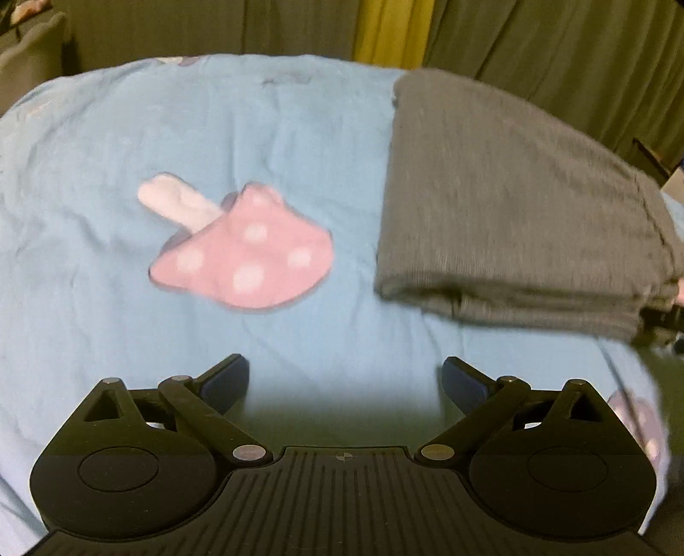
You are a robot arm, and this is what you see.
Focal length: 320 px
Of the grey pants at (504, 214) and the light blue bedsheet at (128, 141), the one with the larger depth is the light blue bedsheet.
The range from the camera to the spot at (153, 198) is twenty centimetres.
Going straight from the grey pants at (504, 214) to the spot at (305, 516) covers twenty-one centimetres.
